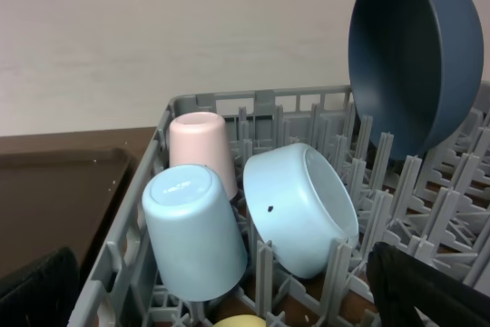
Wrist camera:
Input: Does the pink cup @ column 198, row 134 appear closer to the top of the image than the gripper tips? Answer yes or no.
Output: yes
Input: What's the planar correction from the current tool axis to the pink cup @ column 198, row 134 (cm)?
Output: left 1.9 centimetres, down 2.1 centimetres
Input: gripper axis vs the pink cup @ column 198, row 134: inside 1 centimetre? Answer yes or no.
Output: no
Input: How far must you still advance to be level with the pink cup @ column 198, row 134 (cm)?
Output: 19.1 centimetres
